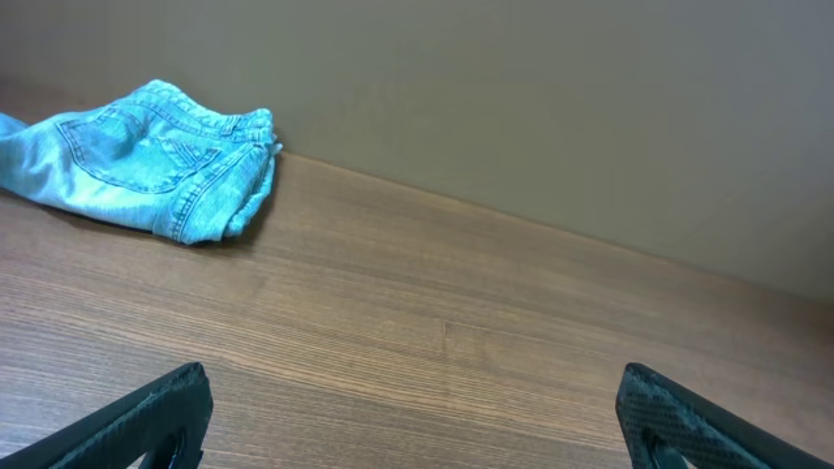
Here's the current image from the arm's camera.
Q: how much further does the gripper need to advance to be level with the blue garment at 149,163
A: Roughly 33.9 centimetres ahead of the tips.
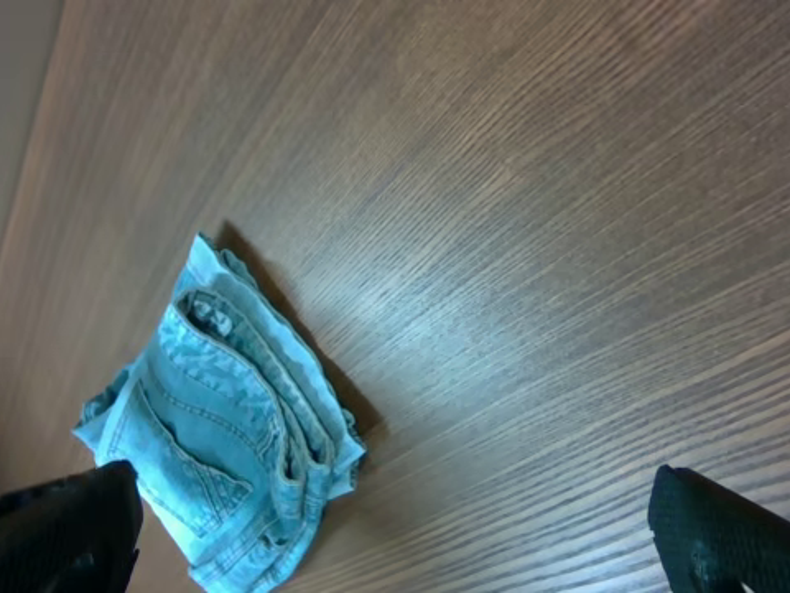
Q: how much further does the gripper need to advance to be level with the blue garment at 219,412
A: Roughly 23.5 centimetres ahead of the tips.
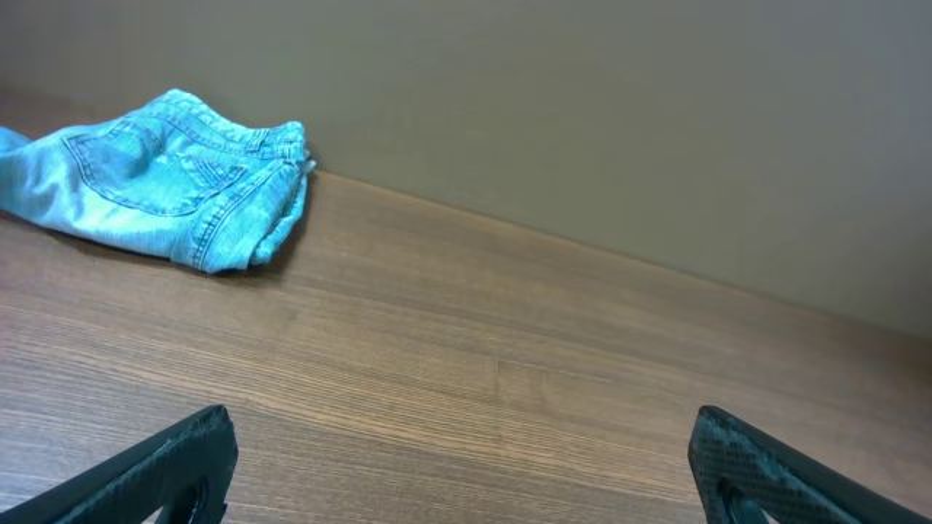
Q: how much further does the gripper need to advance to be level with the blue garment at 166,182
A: Roughly 34.2 centimetres ahead of the tips.
